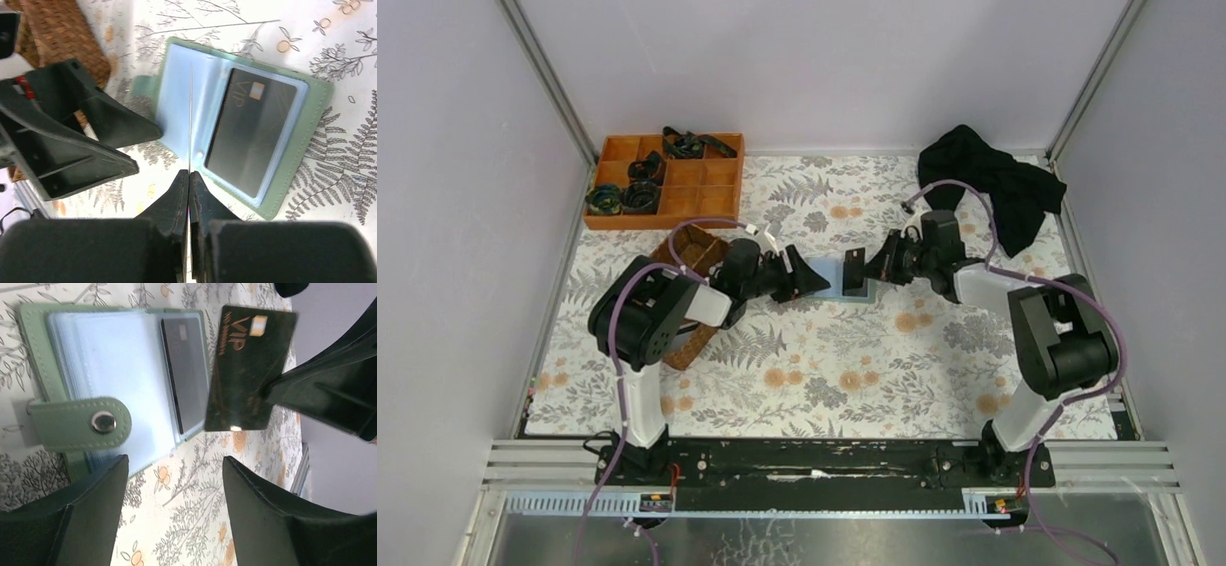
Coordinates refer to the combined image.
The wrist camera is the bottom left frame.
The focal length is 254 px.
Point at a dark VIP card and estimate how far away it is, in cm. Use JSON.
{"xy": [249, 368], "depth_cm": 17.1}
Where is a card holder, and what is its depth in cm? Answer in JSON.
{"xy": [46, 359], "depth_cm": 12.0}
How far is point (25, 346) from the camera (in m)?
0.113
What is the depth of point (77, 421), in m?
0.106
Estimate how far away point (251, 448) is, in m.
0.350
